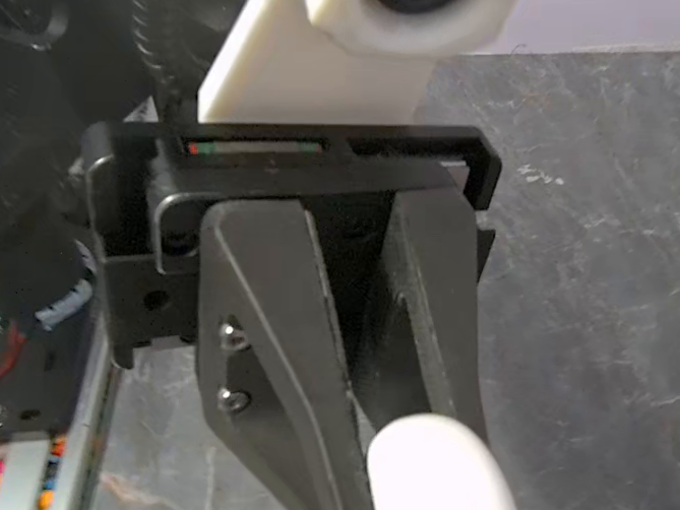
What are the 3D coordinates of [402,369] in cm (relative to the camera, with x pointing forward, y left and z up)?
(17.4, -1.7, -2.8)

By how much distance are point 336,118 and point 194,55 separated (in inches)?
1.35

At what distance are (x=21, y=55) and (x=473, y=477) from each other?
0.203 meters

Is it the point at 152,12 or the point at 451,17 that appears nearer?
the point at 451,17

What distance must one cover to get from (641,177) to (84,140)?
1.486ft

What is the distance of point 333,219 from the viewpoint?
0.546 feet

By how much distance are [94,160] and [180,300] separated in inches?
1.37

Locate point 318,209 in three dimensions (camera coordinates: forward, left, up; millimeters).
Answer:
(163, 3, 9)

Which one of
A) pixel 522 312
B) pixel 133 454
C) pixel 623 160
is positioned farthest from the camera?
pixel 623 160

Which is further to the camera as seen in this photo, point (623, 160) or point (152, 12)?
point (623, 160)

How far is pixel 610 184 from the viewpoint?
51.1 centimetres

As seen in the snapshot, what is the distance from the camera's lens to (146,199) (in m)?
0.166

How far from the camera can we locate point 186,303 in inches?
6.99

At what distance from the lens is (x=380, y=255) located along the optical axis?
17.7cm

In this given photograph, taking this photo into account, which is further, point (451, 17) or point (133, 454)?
point (133, 454)

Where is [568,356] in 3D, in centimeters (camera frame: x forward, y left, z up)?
(41.4, -14.7, -6.0)

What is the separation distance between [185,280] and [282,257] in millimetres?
34

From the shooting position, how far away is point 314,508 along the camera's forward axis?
0.147m

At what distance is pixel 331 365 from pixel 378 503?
0.027m

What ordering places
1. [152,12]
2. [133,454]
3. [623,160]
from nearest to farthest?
[152,12]
[133,454]
[623,160]

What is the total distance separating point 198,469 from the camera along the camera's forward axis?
394 mm

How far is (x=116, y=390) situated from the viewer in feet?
1.440

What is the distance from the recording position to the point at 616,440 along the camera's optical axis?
372mm
